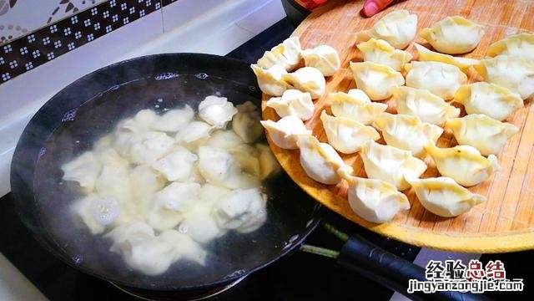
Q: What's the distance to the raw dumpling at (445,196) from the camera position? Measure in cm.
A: Roughly 70.2cm from the viewpoint.
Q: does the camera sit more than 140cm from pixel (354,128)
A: No
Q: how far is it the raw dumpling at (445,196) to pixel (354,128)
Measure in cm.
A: 11.8cm or so.
